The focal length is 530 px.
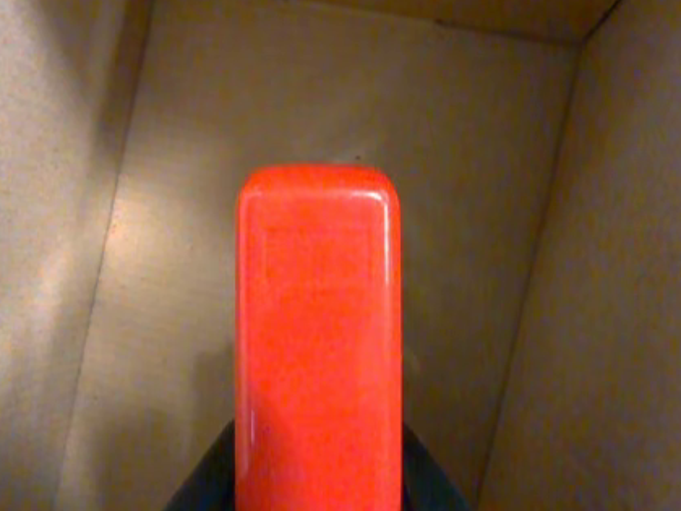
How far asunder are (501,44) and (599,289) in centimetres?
8.2

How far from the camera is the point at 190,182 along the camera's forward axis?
0.166 metres

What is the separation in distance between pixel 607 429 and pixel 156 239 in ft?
0.438

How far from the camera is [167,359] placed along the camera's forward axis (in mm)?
167

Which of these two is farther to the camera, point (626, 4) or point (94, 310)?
point (94, 310)

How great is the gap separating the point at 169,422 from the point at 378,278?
13.0 centimetres

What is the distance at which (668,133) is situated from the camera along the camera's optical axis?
0.100 metres

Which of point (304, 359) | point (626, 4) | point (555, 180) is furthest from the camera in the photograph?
point (555, 180)

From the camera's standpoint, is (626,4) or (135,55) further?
(135,55)

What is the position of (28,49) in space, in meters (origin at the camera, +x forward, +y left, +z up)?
(0.114, 0.070, 0.046)

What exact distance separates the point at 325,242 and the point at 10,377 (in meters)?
0.113

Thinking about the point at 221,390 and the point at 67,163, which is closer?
the point at 67,163

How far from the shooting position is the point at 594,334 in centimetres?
11.2

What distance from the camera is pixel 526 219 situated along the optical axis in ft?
0.518

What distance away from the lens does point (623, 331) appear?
0.101m

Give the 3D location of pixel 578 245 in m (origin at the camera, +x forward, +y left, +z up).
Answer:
(0.131, -0.058, 0.002)

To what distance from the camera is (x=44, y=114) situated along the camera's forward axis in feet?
0.408

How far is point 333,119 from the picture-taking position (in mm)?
162

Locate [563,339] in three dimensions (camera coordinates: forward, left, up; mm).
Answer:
(127, -53, -20)

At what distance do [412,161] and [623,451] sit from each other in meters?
0.096

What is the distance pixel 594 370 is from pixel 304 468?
73mm

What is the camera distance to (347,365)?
0.207 feet

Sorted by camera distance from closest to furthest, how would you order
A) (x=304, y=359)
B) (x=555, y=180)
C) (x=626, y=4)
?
1. (x=304, y=359)
2. (x=626, y=4)
3. (x=555, y=180)
